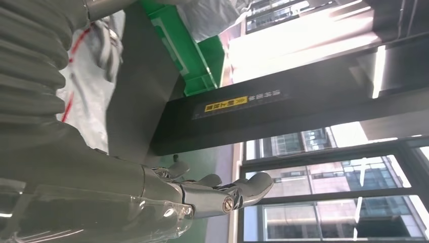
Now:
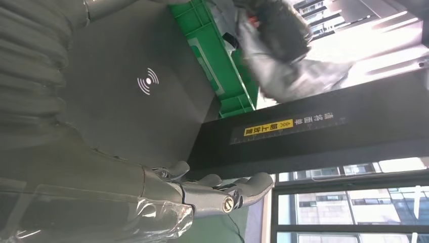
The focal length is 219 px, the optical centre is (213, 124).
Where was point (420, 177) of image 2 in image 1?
[366, 150]
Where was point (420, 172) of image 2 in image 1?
[366, 146]
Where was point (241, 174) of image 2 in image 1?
[203, 145]
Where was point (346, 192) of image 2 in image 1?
[306, 167]
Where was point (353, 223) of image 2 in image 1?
[311, 192]
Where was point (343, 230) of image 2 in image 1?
[302, 200]
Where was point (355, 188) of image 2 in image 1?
[313, 162]
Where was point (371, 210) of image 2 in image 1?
[327, 183]
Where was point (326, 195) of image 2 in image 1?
[290, 171]
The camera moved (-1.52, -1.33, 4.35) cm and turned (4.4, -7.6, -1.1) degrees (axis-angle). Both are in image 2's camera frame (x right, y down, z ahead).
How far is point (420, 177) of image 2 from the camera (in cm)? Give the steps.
Same point in image 1: (366, 150)
Lens distortion: small
With the camera's turn undone = (366, 150) rotated by (-4.4, 7.6, 1.1) degrees = (416, 175)
Parallax in x = 416 - 420 = -4 px, too small to triangulate
Depth by eye ≈ 253.1 cm
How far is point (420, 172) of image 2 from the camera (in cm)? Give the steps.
Same point in image 1: (366, 146)
Lens distortion: small
With the camera's turn undone = (366, 146) rotated by (-4.4, 7.6, 1.1) degrees = (416, 170)
Parallax in x = 416 - 420 = -4 px, too small to triangulate
Depth by eye ≈ 255.9 cm
